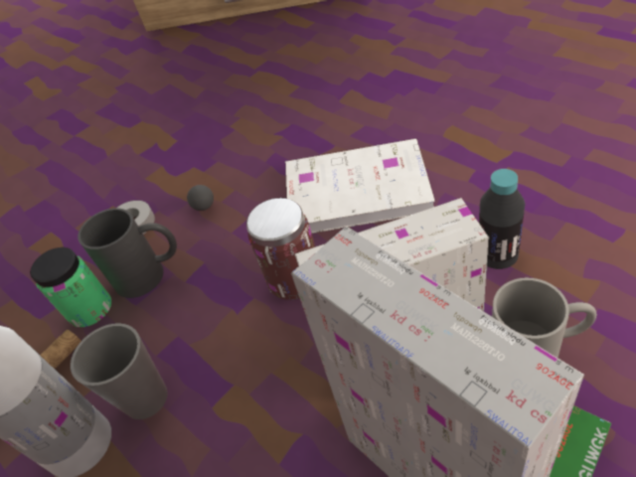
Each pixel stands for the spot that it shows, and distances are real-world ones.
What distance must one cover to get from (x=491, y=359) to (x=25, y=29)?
5.003ft

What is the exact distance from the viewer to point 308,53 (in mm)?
1163

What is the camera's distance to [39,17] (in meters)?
1.500

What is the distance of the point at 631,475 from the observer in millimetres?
533

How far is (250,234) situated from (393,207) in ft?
0.740

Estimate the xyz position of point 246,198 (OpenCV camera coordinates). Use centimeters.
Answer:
(-11.1, -6.3, 90.0)

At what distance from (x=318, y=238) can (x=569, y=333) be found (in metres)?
0.358

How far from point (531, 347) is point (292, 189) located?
0.577m

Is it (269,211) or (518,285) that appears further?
(269,211)

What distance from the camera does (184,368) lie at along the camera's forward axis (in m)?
0.712

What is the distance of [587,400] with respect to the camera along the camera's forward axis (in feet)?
1.931

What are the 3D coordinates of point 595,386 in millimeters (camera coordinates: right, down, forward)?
(300, 160, 597)

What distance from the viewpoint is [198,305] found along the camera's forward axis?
774 millimetres

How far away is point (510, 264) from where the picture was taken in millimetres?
719

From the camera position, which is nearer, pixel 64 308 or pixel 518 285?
pixel 518 285

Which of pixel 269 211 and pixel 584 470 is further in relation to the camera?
pixel 269 211

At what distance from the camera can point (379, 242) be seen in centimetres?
53.1

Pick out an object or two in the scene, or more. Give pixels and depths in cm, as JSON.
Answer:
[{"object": "ball", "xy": [200, 198], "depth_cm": 87.0}, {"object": "book", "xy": [360, 186], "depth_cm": 84.0}, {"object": "jar", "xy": [279, 242], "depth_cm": 66.7}, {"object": "cup", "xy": [109, 360], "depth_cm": 66.4}]
